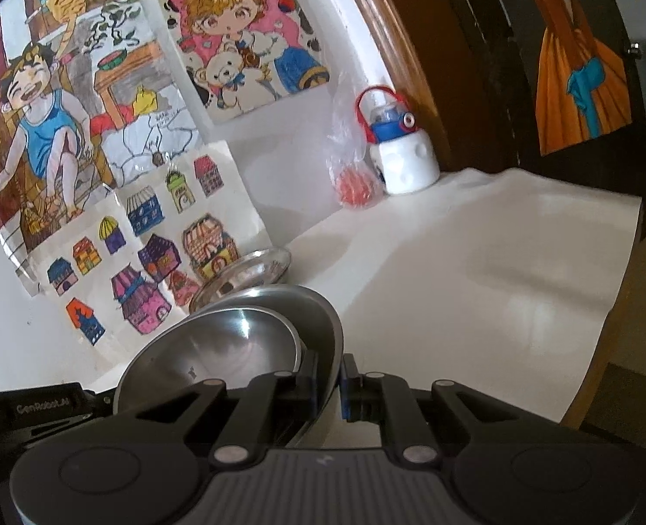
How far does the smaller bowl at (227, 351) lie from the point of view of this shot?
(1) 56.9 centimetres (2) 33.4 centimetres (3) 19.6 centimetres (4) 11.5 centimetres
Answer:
3
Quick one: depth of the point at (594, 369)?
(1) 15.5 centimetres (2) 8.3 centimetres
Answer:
1
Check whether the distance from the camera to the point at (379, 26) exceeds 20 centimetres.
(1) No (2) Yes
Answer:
2
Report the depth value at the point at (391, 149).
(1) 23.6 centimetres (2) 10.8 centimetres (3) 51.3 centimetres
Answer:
3
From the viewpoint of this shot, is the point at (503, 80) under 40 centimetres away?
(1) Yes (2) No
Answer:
2
